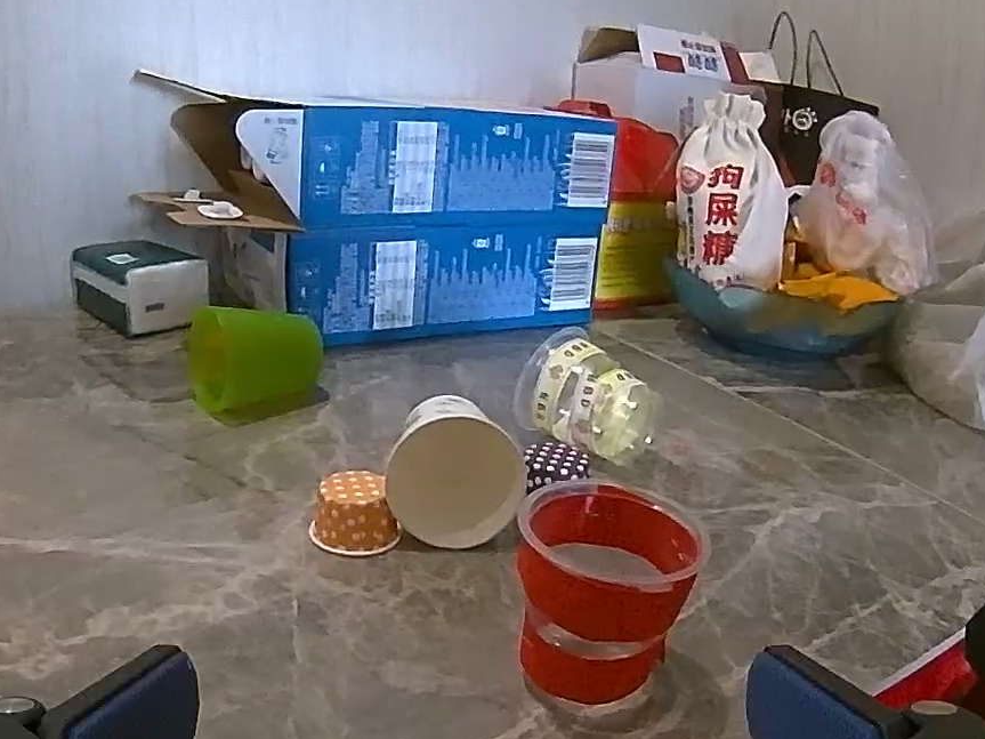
Q1. Can you tell me whether the orange dotted cup @ (353, 522) or the green cup @ (257, 362) is smaller in real life?
A1. orange dotted cup

Q2. Which direction on screen, down or up, brings the orange dotted cup @ (353, 522) to the green cup @ (257, 362)?
A2. up

Q3. In the photo, is the green cup @ (257, 362) right or left of the white paper cup @ (454, 470)?
A3. left

Q4. The white paper cup @ (454, 470) needs to end up where the orange dotted cup @ (353, 522) is; how far left/right, up/down and forward/back should it go by the camera's axes? Report lengths in millimetres. Count right and up and forward as positive.
A4. (-52, -27, -2)

